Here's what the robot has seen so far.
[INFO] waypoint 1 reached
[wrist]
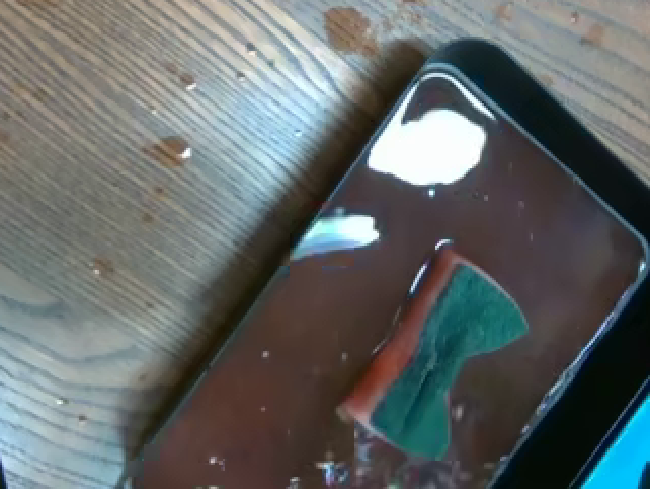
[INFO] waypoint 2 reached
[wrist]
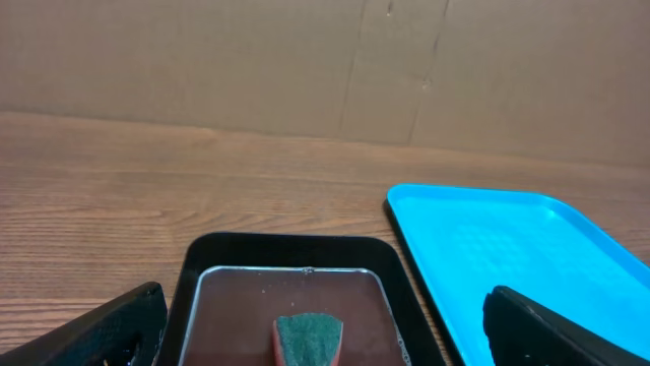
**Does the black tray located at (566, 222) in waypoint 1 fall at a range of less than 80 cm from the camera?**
yes

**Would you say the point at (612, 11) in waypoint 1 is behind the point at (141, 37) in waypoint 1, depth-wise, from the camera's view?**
yes

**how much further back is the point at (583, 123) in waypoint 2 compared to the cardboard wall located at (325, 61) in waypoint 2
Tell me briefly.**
14.7 cm, approximately.

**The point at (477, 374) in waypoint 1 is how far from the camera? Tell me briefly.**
The point at (477, 374) in waypoint 1 sits about 34.3 cm away.

